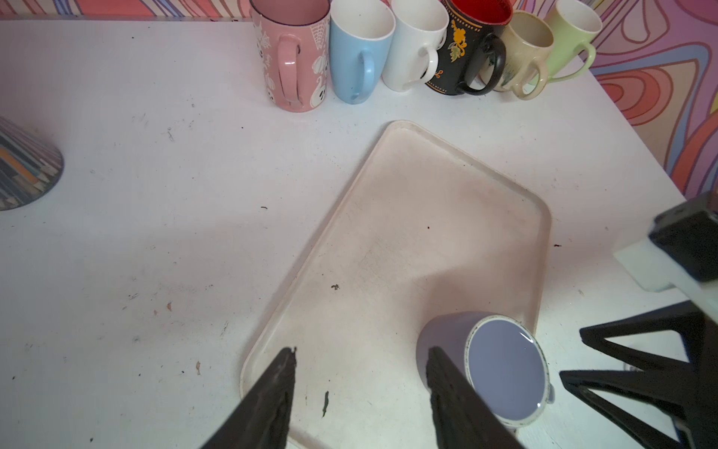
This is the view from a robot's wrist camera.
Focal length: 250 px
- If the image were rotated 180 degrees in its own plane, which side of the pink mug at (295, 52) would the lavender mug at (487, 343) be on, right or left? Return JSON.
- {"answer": "left"}
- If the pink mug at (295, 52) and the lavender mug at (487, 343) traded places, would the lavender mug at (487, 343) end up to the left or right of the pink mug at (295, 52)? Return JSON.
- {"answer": "left"}
